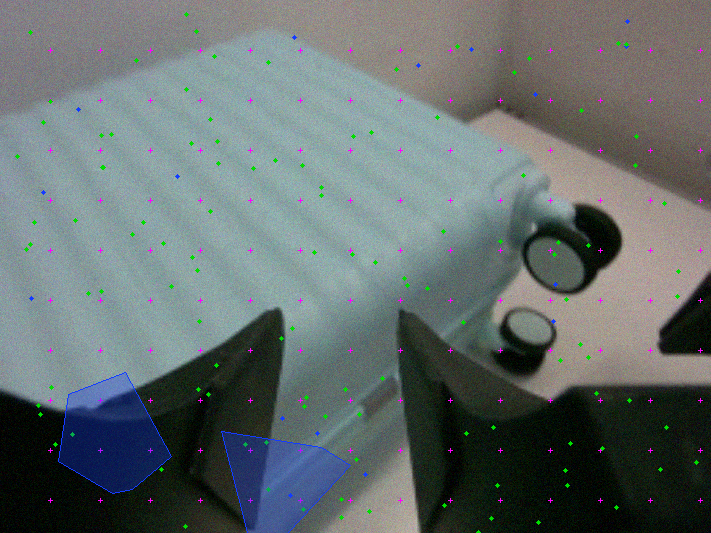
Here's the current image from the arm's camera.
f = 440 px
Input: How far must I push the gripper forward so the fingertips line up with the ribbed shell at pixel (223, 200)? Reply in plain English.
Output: About 14.5 cm along the axis.
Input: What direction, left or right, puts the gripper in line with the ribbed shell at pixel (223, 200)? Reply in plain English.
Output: Easy: left.
